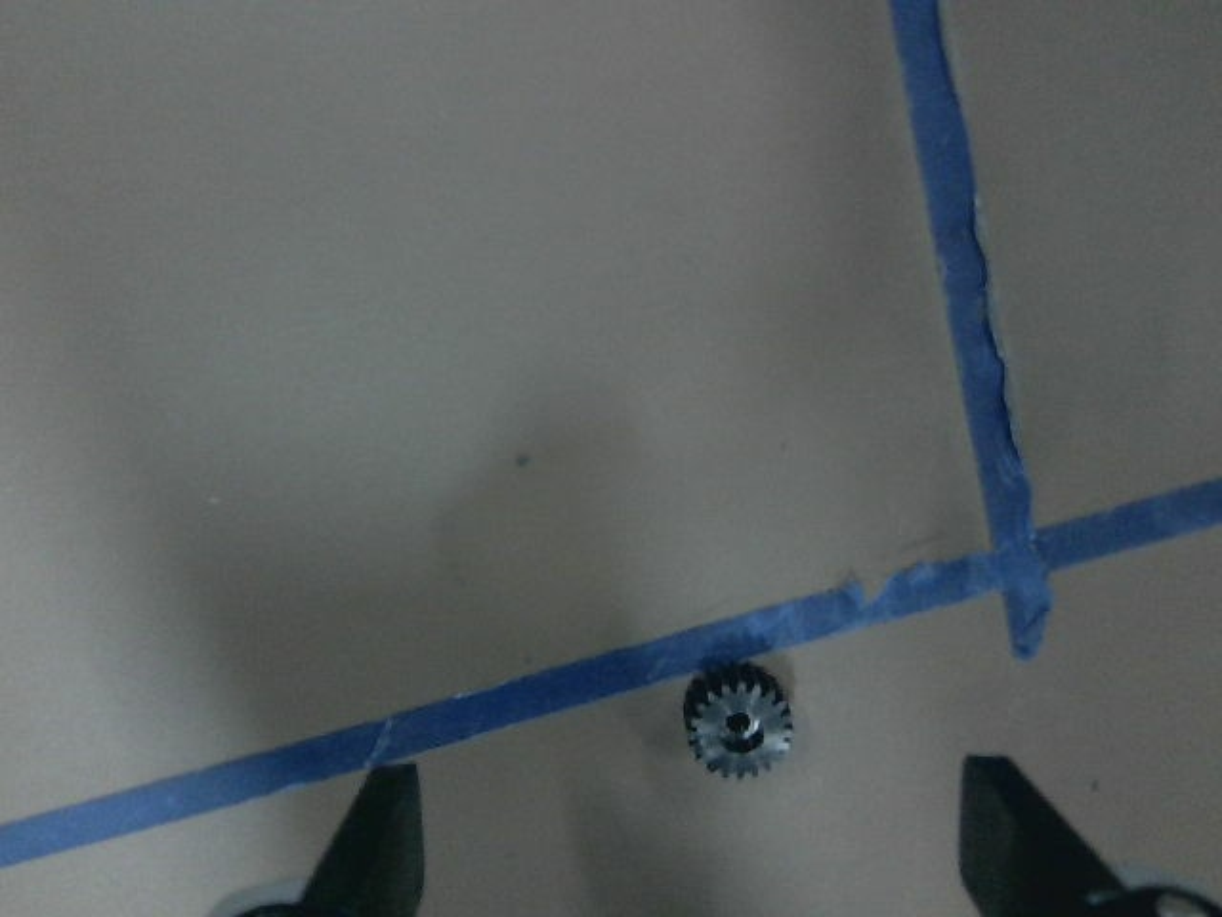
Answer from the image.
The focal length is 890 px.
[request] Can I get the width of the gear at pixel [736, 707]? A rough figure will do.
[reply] 2 cm wide.
